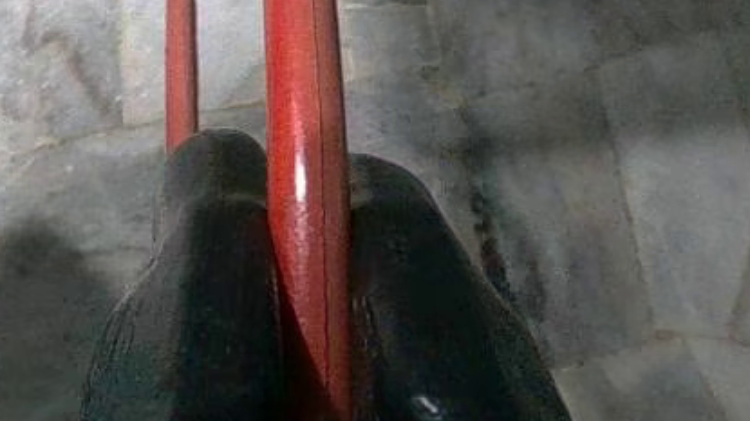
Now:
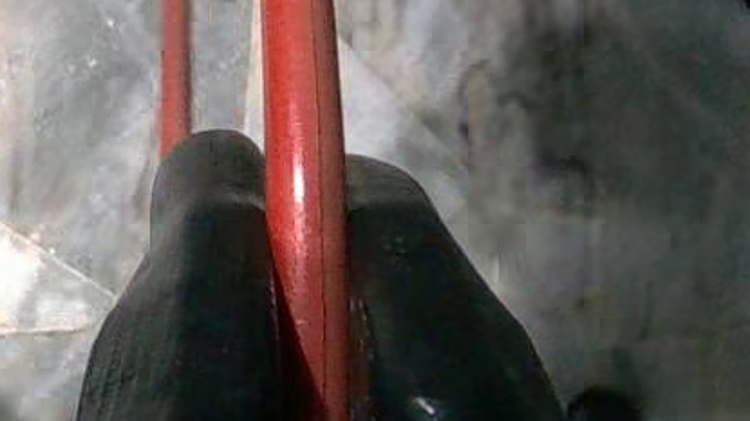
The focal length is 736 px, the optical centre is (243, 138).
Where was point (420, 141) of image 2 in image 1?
out of view
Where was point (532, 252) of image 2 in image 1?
[378, 37]
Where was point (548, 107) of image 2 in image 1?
out of view
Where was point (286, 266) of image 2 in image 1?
on the gripper
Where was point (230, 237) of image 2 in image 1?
on the gripper
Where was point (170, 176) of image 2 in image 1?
on the gripper
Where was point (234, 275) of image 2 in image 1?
on the gripper
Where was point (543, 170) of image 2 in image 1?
out of view
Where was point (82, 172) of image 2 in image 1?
out of view
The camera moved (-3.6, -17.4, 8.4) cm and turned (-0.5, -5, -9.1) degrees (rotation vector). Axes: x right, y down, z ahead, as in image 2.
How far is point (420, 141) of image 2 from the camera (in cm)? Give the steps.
Match in image 1: out of view, so can't triangulate
Estimated depth ≈ 63.2 cm
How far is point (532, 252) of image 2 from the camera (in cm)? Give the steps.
Match in image 1: (378, 37)
Lens distortion: small
With the camera's turn undone = (378, 37) rotated by (0.5, 5, 9.1) degrees = (461, 57)
Parallax in y = 57 - 252 = -195 px
Pixels from centre = 57 - 138 = -81 px
Depth = (focal length · move down - pixels from centre · move ahead) / parallax = (736 · (-17.4) - (-81) · 8.4) / (-195) = (-12806.4 - (-680.4)) / (-195) = -12126 / (-195) = 62.2 cm
